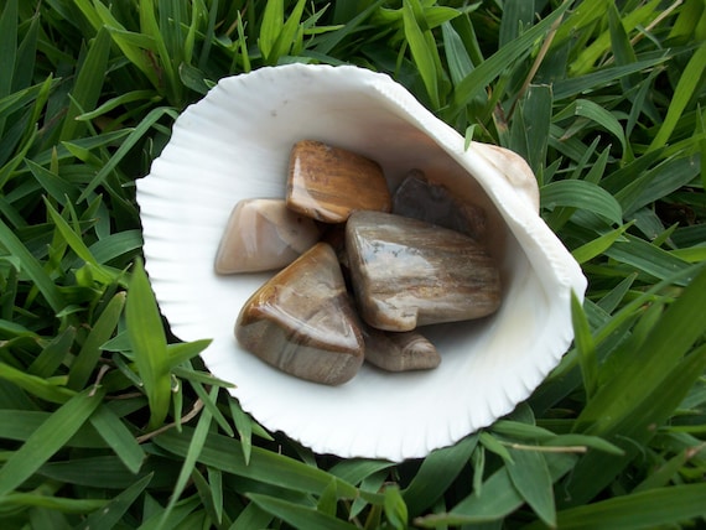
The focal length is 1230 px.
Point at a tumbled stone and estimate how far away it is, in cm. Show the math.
Location: (418, 273)
Edge pixels: (347, 250), (499, 297)
Apparent size = sqrt((499 - 347)^2 + (297 - 250)^2) = 159 px
Physical size ≈ 3.0 cm
Depth = focal length * physical size / apparent size = 1230 * 3.0 / 159 = 23.2 cm
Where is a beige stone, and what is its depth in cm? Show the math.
Location: (305, 321)
Edge pixels: (286, 268), (327, 384)
Apparent size = sqrt((327 - 286)^2 + (384 - 268)^2) = 123 px
Physical size ≈ 2.2 cm
Depth = focal length * physical size / apparent size = 1230 * 2.2 / 123 = 22.0 cm
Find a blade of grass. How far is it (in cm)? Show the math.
Location: (149, 344)
Edge pixels: (136, 261), (161, 424)
Apparent size = sqrt((161 - 136)^2 + (424 - 261)^2) = 165 px
Physical size ≈ 2.7 cm
Depth = focal length * physical size / apparent size = 1230 * 2.7 / 165 = 20.1 cm
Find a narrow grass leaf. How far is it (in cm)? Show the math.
Location: (258, 464)
Edge pixels: (156, 437), (357, 492)
Apparent size = sqrt((357 - 156)^2 + (492 - 437)^2) = 208 px
Physical size ≈ 3.6 cm
Depth = focal length * physical size / apparent size = 1230 * 3.6 / 208 = 21.3 cm
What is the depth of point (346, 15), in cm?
26.0
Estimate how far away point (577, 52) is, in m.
0.264
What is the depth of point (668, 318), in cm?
20.4
